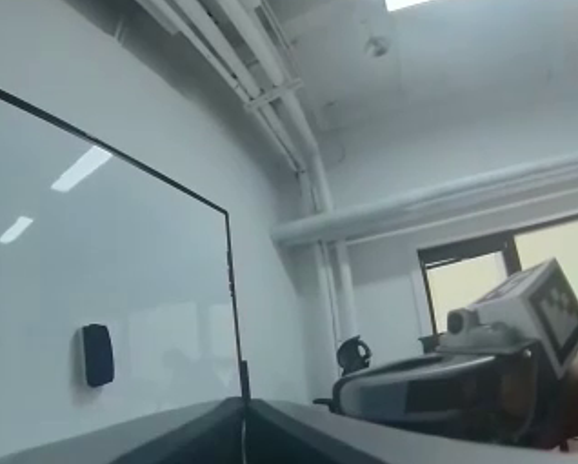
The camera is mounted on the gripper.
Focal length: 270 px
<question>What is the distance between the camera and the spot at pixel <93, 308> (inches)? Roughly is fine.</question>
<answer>I'd say 18 in.</answer>
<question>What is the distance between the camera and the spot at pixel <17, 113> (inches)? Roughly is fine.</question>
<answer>I'd say 15 in.</answer>
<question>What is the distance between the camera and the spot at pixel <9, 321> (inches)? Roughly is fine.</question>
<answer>I'd say 12 in.</answer>
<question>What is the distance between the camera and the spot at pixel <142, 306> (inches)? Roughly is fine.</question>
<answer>I'd say 23 in.</answer>
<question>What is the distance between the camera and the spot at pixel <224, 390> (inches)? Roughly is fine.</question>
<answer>I'd say 31 in.</answer>
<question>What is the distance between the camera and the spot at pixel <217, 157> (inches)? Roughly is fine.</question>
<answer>I'd say 71 in.</answer>
